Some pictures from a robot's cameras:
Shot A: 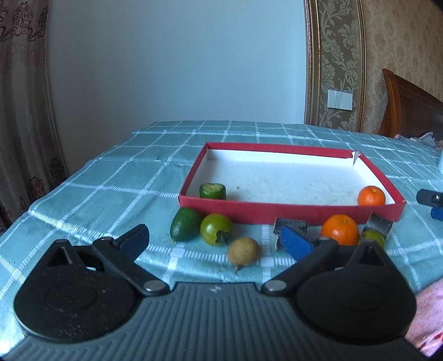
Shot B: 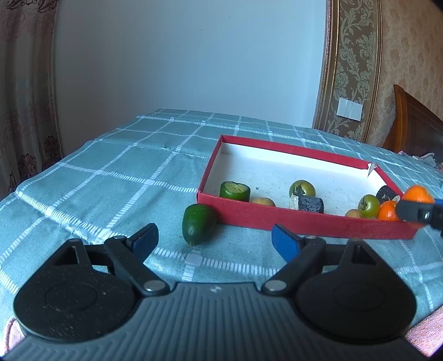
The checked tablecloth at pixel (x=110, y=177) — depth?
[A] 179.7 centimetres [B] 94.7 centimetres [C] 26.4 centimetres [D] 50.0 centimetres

C

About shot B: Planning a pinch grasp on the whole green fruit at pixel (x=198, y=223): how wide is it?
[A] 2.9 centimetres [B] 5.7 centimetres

A

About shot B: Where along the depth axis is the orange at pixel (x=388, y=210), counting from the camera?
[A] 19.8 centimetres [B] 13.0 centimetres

A

